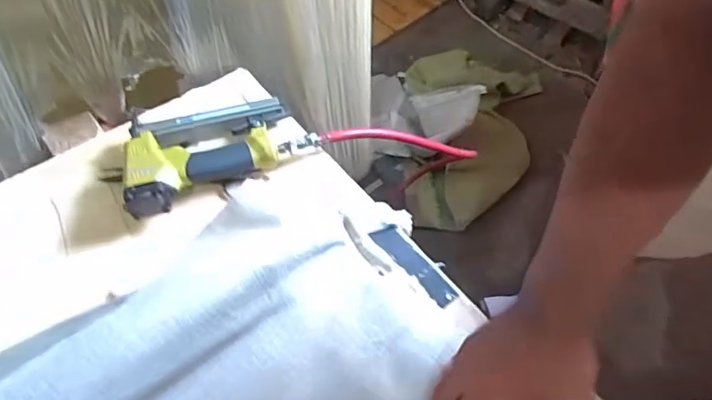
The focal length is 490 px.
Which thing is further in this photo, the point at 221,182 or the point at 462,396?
the point at 221,182

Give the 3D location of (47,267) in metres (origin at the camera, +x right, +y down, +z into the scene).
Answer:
(-0.349, 0.076, 0.551)

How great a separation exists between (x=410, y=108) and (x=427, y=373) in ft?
3.172

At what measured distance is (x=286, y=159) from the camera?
61.9 cm

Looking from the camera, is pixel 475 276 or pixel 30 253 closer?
pixel 30 253

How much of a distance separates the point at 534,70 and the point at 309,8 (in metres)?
0.953

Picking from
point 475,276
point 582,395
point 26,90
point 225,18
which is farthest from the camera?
point 475,276

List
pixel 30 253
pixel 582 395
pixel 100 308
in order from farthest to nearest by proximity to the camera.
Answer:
pixel 30 253 > pixel 100 308 > pixel 582 395

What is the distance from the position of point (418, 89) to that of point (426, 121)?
0.307ft

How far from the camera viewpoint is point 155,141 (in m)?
0.578

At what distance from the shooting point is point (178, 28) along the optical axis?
648 mm

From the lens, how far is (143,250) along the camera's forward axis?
542 mm

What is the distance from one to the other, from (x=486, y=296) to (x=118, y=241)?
2.461 ft

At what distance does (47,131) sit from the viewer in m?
0.675

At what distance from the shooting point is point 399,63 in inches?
62.50

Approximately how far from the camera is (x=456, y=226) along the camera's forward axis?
1.185 meters

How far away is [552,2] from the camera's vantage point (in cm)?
127.7

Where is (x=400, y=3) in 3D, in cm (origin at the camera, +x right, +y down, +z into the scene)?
(14.6, -63.8, 158.4)

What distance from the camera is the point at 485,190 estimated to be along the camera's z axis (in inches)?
47.04

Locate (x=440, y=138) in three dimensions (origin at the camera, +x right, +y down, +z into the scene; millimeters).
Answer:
(197, -142, 1130)

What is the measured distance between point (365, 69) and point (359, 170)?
0.425 metres

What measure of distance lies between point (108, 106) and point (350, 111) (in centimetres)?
37.9

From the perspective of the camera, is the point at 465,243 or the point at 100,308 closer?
the point at 100,308
